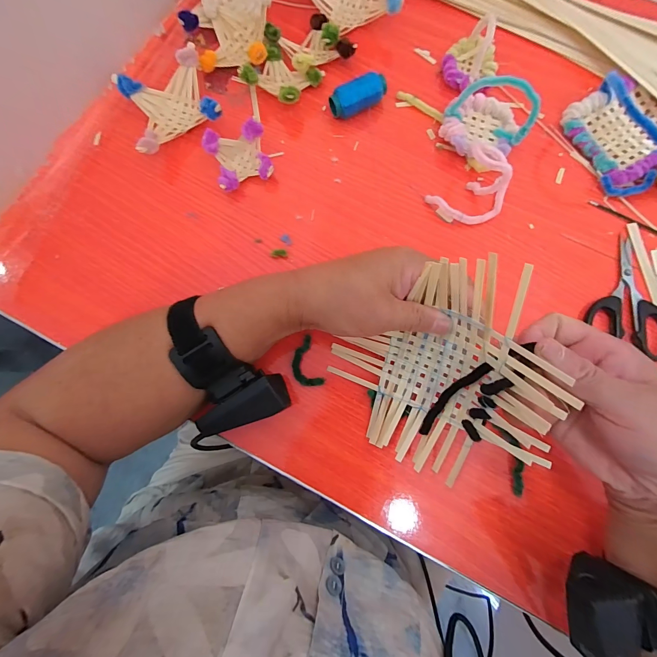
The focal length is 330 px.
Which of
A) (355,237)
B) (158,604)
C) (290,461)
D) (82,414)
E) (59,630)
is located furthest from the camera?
(355,237)

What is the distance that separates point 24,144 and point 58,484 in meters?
0.30

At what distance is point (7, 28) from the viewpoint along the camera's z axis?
254 millimetres

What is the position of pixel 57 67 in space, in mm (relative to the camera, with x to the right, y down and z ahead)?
(-247, -237, 296)

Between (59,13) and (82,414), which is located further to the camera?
(59,13)

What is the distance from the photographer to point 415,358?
26.3 centimetres

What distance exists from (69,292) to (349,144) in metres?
0.30

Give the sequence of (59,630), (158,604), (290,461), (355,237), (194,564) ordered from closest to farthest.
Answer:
(59,630)
(158,604)
(194,564)
(290,461)
(355,237)

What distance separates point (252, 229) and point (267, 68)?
172mm

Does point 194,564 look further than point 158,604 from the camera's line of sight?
Yes

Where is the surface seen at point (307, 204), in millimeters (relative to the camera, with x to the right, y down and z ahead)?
(-20, -120, 314)

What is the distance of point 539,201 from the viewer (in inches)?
12.10

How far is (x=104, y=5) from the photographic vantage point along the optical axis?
1.047ft

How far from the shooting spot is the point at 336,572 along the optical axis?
23.5 cm

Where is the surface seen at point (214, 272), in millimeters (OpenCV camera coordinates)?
(-107, -52, 304)

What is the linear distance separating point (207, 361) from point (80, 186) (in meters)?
0.26

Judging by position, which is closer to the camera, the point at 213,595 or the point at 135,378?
the point at 213,595

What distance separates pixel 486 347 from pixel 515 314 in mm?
33

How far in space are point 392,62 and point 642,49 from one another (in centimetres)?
24.3

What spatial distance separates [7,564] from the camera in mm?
156

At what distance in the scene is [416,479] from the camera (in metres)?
0.27

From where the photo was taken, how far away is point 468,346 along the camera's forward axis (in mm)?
232

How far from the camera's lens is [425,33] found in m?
0.34
